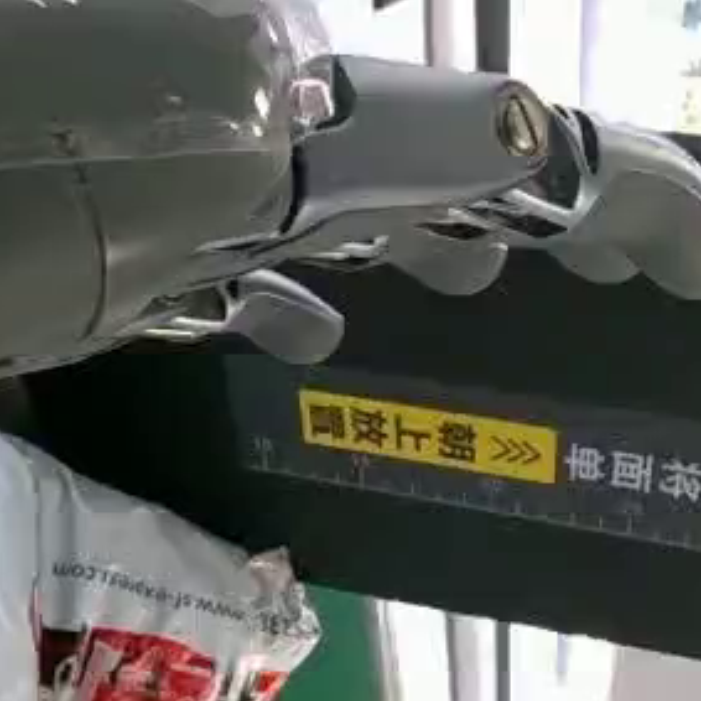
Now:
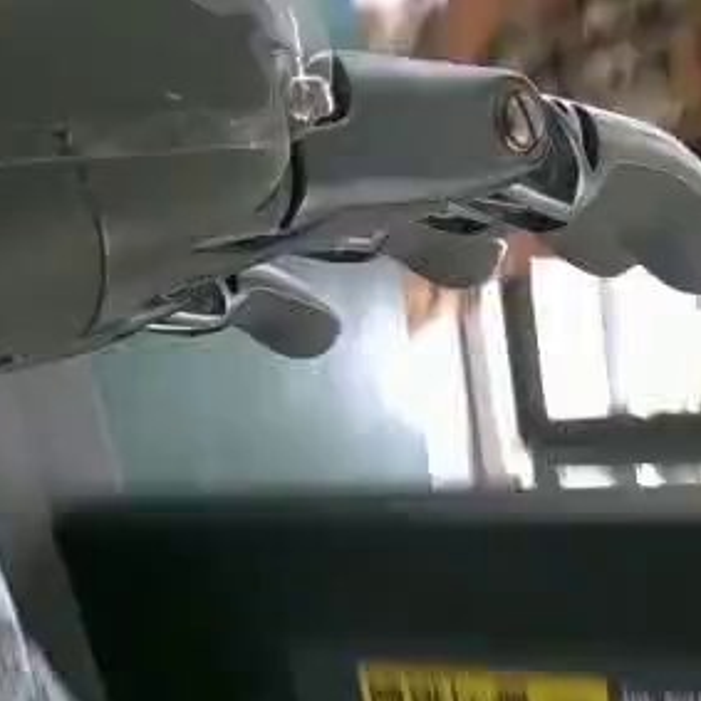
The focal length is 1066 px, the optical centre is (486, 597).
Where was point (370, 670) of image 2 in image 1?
[309, 387]
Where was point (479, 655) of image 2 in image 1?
[426, 395]
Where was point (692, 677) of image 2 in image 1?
[641, 432]
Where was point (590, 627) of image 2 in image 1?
[545, 367]
